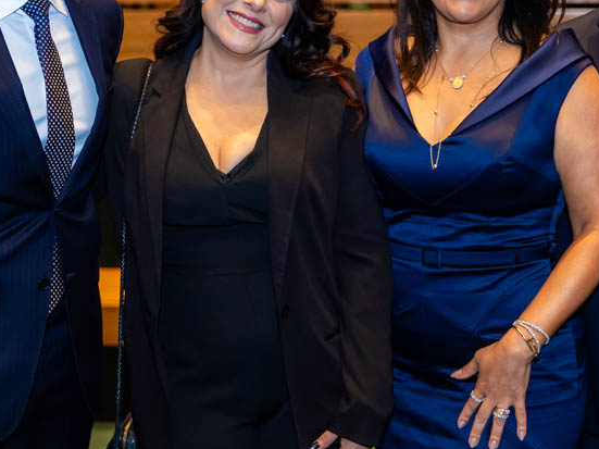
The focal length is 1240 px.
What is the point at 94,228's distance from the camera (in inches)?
80.3

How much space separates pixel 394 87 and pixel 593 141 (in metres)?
0.34

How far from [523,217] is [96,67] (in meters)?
0.73

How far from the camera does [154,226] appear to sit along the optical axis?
1.87m

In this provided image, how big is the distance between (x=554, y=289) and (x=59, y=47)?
2.89 ft

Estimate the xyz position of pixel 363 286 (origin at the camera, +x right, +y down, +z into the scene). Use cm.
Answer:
(10, 10, 195)

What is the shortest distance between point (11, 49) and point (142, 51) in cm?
373

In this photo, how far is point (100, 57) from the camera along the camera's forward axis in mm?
2044

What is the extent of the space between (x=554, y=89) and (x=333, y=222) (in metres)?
0.40

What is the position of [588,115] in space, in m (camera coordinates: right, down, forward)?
(0.45, -0.17, 1.92)

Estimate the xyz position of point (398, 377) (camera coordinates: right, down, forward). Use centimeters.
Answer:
(16, 25, 206)

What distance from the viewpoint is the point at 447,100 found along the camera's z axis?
2009 millimetres

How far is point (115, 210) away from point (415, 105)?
51 cm

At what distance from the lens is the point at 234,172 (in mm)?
1908

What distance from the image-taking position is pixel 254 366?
1.91 meters

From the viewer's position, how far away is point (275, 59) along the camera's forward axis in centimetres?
205

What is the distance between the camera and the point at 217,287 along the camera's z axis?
1905mm

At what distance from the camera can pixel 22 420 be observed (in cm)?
197
